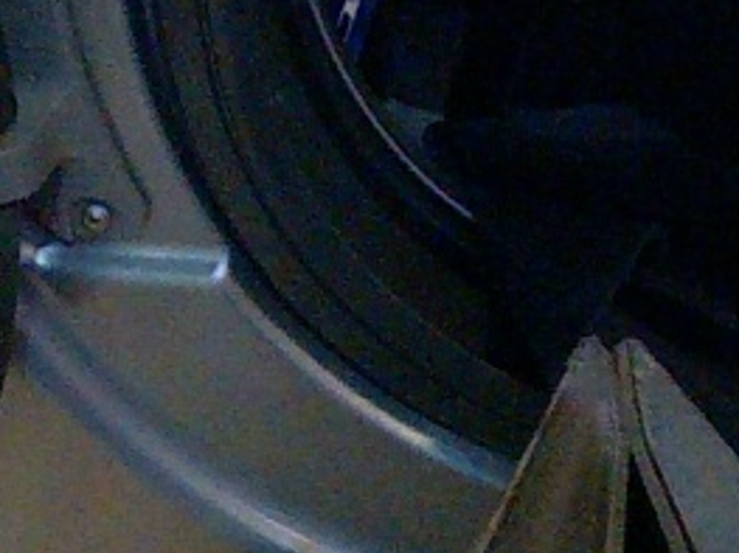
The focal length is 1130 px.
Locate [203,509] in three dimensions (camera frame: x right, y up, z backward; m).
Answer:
(-0.053, -0.075, -0.382)

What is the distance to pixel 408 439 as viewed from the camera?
367 mm

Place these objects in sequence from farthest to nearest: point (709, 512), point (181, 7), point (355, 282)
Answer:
point (355, 282), point (181, 7), point (709, 512)

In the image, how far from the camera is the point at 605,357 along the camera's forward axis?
0.095 m

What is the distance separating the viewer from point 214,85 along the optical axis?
293 mm

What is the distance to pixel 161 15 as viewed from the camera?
11.04 inches

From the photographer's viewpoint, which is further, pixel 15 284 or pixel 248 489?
pixel 248 489

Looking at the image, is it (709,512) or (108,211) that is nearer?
(709,512)

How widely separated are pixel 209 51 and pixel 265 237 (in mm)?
59

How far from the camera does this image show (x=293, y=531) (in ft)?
1.275

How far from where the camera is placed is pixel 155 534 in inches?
15.47

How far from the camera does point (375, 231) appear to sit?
35.0cm

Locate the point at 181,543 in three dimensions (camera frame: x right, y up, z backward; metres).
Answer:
(-0.062, -0.089, -0.395)

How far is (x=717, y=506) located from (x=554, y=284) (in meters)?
0.293

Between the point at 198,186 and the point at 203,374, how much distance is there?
0.065 metres

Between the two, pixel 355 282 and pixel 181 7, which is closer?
pixel 181 7

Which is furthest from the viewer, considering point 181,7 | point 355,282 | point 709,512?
point 355,282

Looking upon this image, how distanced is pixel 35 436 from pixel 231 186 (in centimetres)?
11.6

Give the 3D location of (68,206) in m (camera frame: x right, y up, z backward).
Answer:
(-0.083, 0.020, -0.322)

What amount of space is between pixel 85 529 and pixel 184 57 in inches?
7.17

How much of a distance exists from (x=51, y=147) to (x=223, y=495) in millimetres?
137

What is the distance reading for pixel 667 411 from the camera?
8.6 cm

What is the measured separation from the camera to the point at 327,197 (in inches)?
12.91
